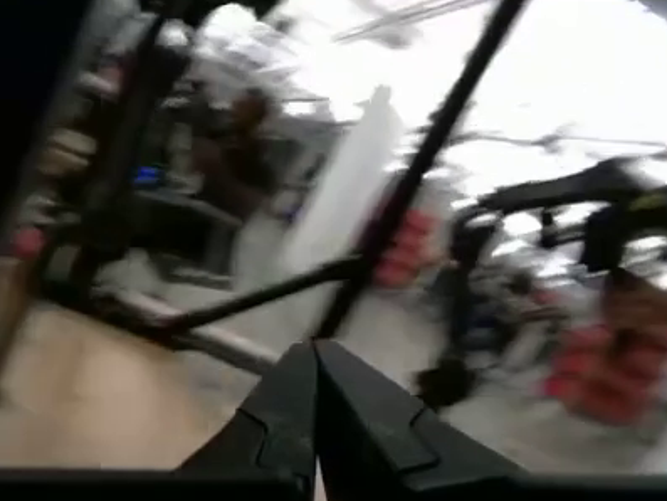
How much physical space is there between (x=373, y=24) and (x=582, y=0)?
3.546ft

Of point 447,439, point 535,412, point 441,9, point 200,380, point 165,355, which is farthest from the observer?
point 441,9

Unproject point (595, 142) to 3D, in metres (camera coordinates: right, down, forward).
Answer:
(1.382, -0.575, 3.114)

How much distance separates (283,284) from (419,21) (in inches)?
112.63

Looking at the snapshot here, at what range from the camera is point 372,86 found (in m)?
3.318

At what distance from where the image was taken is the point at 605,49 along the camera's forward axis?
308.8cm

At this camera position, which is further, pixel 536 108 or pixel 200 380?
pixel 536 108

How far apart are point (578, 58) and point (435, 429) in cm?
345.0

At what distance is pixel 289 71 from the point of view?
328.2 centimetres

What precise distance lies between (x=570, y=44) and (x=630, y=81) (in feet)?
1.194

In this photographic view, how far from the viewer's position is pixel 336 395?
0.084 meters

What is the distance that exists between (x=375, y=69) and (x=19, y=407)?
3.135 m

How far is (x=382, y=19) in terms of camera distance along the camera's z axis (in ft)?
10.708

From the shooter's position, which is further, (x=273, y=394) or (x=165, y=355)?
(x=165, y=355)

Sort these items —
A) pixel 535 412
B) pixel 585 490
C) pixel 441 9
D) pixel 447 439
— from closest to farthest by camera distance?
1. pixel 585 490
2. pixel 447 439
3. pixel 535 412
4. pixel 441 9

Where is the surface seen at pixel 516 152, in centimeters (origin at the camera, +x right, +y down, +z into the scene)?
(99.3, -53.9, 316.7)

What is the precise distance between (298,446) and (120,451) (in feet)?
1.660

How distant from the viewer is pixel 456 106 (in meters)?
0.741

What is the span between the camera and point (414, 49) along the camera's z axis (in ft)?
10.750

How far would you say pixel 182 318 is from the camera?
0.798 meters

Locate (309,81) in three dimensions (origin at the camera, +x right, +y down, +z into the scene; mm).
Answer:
(-154, -1014, 3321)

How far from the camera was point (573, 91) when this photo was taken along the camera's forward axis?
3.132m

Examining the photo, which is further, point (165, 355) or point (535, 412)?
point (535, 412)
